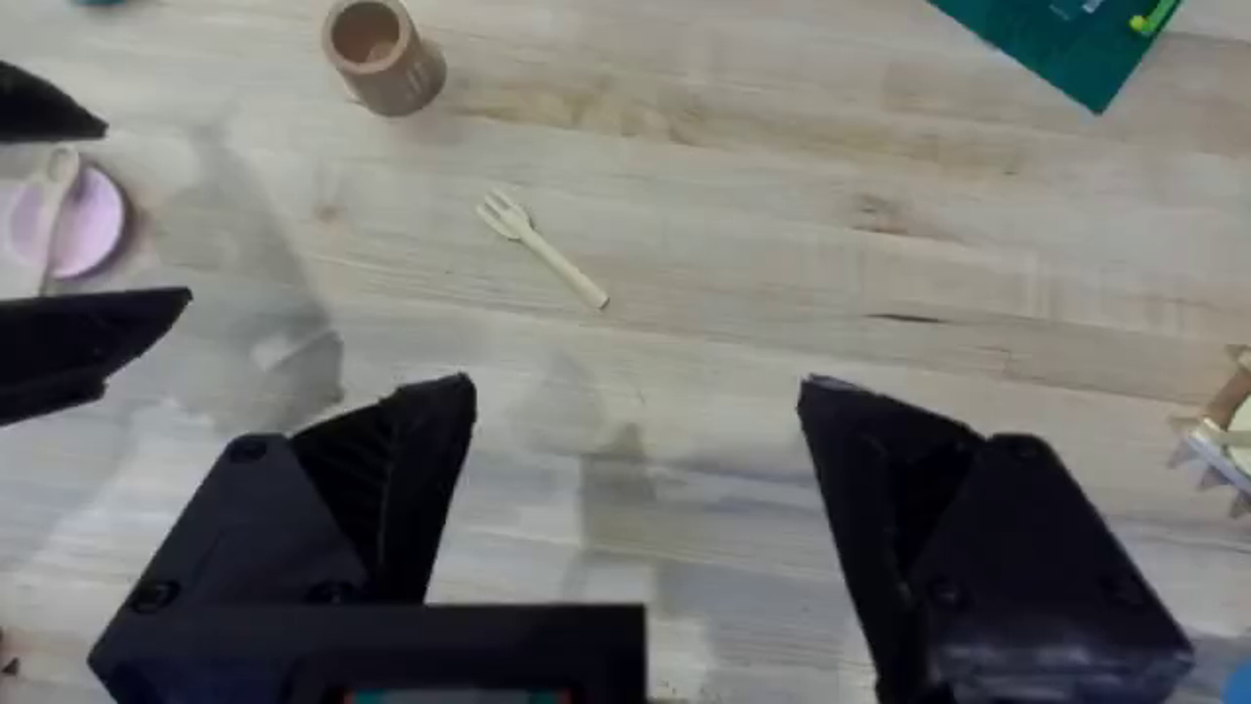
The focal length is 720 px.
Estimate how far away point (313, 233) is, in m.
0.495
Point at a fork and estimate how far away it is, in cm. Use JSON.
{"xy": [501, 212], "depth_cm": 49.4}
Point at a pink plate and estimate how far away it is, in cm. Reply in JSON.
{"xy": [92, 216], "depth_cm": 49.1}
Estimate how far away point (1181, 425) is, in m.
0.481
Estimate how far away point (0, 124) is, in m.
0.326
